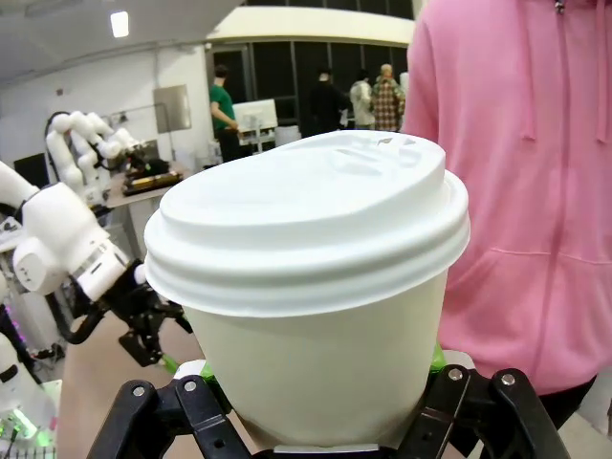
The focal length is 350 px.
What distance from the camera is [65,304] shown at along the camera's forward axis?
1911mm

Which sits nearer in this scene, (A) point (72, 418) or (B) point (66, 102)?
(A) point (72, 418)

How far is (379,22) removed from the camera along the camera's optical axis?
21.010ft

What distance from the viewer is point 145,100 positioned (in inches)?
211.26

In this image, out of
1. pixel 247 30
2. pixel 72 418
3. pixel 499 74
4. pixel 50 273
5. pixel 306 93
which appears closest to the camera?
pixel 499 74

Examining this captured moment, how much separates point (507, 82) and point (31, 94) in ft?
22.144

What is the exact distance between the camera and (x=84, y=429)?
18.12 inches

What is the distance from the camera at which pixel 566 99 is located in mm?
249

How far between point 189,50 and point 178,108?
111.0 centimetres

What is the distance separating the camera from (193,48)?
5431mm

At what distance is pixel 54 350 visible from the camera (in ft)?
6.305

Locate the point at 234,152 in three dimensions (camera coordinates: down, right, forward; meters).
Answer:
(-1.097, -0.922, 4.371)

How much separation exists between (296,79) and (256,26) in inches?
52.59

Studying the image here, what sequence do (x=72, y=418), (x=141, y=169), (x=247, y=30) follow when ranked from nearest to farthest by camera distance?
(x=72, y=418)
(x=141, y=169)
(x=247, y=30)

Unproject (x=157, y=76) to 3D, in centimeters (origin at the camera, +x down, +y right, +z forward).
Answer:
(-283.0, -262.4, 532.4)

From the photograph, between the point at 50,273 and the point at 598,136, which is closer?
the point at 598,136

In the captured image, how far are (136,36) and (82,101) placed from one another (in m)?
1.568

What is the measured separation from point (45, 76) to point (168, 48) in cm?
231.6

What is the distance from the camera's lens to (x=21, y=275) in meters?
0.399

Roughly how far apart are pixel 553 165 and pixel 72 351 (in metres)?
0.947

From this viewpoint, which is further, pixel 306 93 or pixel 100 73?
pixel 306 93

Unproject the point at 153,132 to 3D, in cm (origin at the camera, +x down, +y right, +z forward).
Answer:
(-186.2, -270.9, 560.7)

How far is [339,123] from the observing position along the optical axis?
4.331 m
